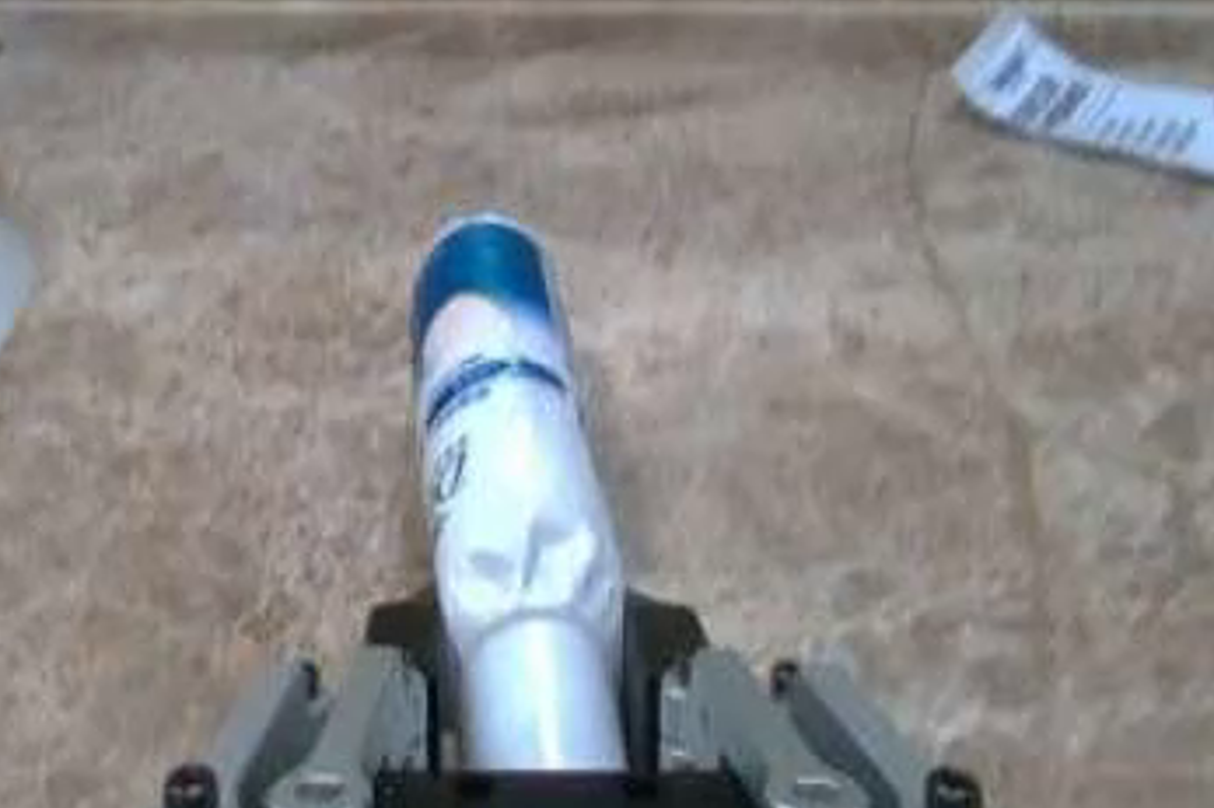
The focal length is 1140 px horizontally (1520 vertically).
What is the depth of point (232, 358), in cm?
33.5
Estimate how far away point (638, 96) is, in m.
0.435
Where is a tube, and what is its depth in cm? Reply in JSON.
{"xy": [502, 442], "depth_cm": 21.9}
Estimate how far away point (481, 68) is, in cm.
47.2
